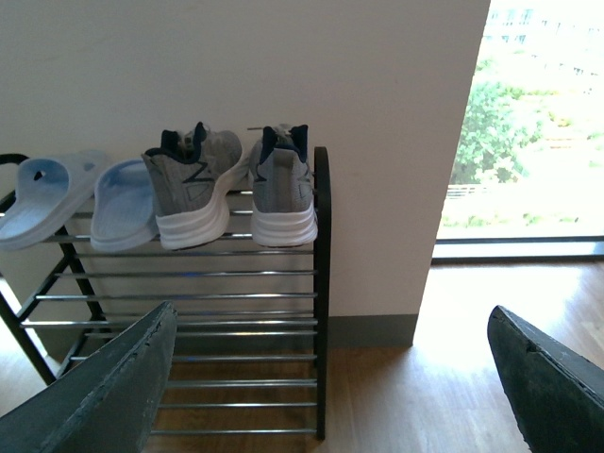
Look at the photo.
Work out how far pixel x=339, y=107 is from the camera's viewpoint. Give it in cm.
roughly 54.5 cm
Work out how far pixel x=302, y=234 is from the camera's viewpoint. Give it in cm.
roughly 43.4 cm
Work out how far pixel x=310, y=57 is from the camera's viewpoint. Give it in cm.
roughly 50.8 cm
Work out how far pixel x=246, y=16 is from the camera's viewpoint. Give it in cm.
roughly 48.0 cm
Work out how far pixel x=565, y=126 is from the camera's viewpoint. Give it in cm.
roughly 111.2 cm
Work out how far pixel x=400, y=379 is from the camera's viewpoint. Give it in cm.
roughly 88.3 cm
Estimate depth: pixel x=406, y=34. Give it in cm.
roughly 49.4 cm
